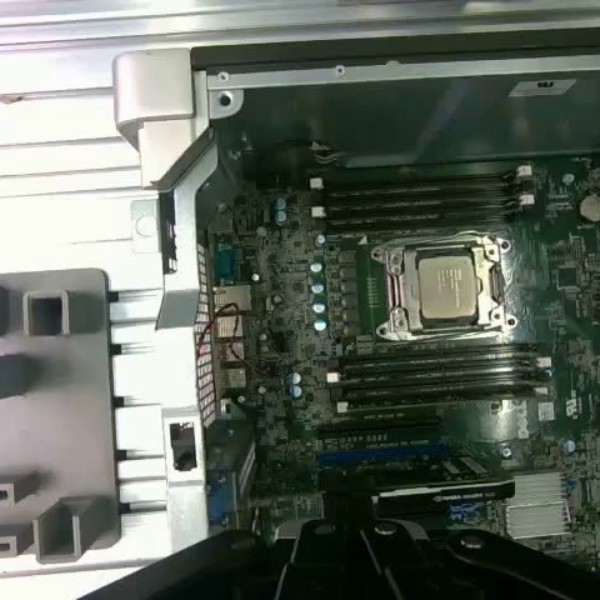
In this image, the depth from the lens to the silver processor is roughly fourteen inches.
